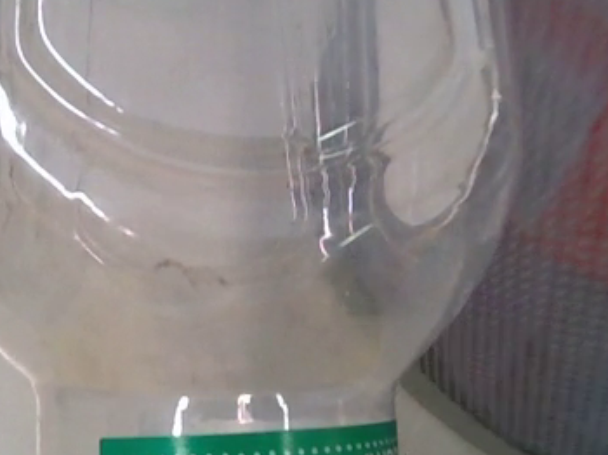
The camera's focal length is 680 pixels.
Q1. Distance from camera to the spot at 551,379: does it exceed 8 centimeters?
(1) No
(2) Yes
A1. 2

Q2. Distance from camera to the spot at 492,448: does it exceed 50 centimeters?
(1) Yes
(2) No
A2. 2

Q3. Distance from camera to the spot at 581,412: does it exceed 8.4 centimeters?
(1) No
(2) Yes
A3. 2

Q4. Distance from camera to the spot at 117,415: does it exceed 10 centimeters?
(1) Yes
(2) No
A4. 2

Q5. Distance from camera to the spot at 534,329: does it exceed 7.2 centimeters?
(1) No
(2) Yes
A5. 2

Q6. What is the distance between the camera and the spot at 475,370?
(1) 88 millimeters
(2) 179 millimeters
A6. 2

